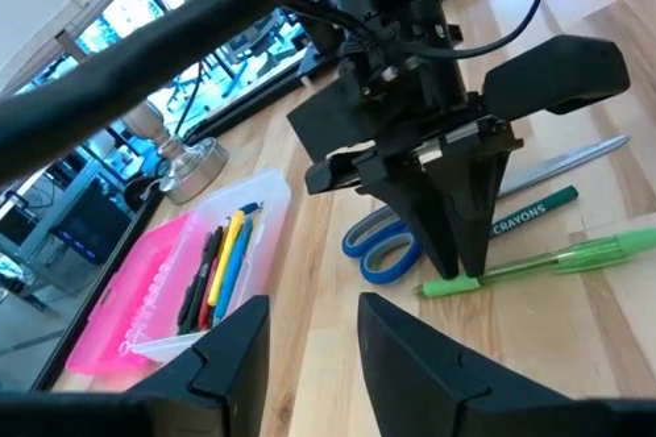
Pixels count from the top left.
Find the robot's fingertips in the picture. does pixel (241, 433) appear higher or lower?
Lower.
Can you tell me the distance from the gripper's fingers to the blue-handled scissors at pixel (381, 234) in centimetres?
Approx. 23 centimetres.
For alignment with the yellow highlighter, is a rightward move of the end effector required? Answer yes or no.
No.
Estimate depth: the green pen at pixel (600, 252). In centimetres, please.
Approx. 22 centimetres.
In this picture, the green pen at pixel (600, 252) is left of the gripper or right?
Right.
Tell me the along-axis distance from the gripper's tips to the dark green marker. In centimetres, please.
Approx. 16 centimetres.
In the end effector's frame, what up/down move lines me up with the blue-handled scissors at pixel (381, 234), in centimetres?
Down by 5 centimetres.
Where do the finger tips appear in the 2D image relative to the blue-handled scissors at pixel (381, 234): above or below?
Below.
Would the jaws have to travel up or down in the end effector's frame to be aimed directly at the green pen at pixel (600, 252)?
Down.
